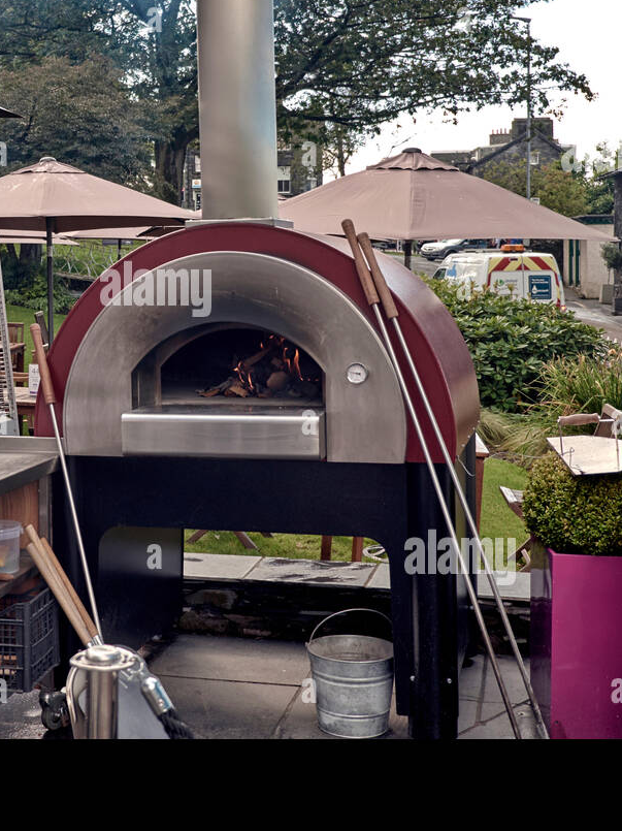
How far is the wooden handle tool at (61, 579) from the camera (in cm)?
327.5
